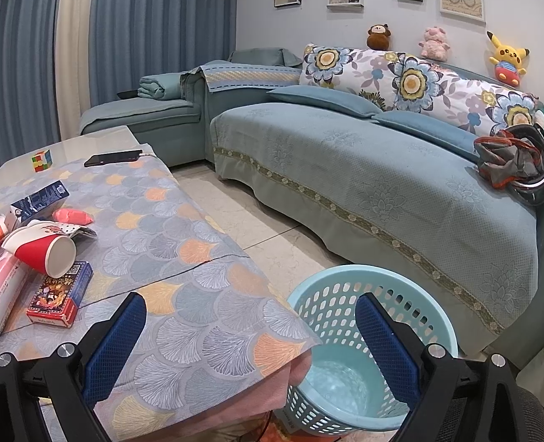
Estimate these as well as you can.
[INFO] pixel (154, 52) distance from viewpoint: 182 centimetres
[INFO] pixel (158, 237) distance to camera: 33 centimetres
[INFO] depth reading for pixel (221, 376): 18 centimetres
